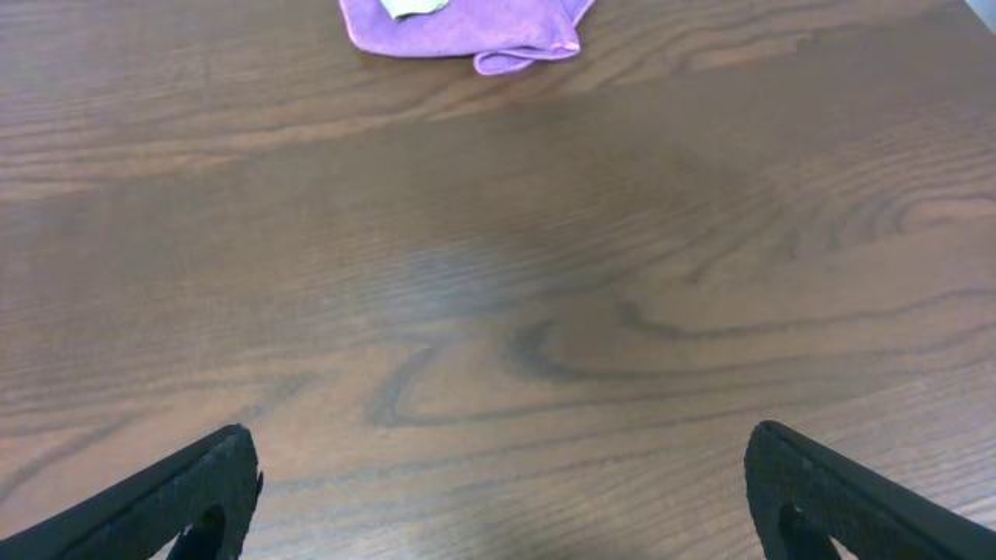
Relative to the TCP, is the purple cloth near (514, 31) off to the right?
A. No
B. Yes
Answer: B.
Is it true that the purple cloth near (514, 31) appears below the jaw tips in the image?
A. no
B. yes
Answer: A.
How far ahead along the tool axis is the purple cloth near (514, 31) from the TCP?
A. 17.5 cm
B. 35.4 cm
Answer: B.
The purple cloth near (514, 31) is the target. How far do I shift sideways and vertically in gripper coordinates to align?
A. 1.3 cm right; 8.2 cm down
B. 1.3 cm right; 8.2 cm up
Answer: B.
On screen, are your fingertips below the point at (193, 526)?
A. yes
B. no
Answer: B.
